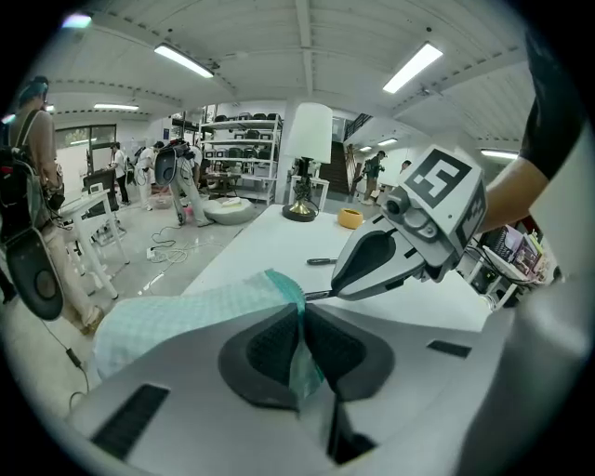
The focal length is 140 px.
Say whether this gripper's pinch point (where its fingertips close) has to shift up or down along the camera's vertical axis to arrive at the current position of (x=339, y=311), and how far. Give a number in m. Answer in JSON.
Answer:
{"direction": "down", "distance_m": 0.057}

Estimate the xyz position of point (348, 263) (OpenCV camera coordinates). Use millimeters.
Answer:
(61, 33, 167)

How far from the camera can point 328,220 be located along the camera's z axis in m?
0.540

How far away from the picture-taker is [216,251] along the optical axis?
4.742 feet

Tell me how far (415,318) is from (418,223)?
182mm

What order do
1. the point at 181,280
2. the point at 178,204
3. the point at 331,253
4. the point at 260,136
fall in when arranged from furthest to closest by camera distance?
the point at 260,136 > the point at 178,204 > the point at 181,280 > the point at 331,253

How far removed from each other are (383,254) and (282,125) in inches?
145.57

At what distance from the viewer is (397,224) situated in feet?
0.470

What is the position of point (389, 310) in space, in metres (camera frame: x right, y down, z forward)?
(0.149, 0.122, 0.193)

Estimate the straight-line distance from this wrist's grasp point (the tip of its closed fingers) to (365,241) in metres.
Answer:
0.110

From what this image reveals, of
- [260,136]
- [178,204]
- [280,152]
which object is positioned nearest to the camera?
[178,204]

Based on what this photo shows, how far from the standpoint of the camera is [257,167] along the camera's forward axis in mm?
2870

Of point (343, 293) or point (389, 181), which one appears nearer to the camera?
point (343, 293)

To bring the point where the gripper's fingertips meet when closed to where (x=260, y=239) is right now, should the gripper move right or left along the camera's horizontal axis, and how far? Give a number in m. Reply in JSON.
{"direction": "left", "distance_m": 0.102}

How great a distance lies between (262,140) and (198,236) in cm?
227.0

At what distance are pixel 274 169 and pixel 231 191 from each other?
1.093 meters

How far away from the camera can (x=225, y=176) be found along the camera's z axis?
8.820 feet

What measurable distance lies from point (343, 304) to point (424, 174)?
7.98 inches

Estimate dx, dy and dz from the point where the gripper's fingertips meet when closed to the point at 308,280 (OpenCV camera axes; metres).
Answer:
(0.008, 0.022, 0.130)

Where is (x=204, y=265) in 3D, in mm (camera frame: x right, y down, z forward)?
(-939, 280, 1227)

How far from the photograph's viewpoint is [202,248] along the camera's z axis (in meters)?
1.435

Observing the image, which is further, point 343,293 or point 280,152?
point 280,152

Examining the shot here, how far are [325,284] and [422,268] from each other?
0.511 ft

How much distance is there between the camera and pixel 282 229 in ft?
1.344

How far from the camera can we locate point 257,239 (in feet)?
1.108

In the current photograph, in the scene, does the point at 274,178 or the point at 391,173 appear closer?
the point at 274,178

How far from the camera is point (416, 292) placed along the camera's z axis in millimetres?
234
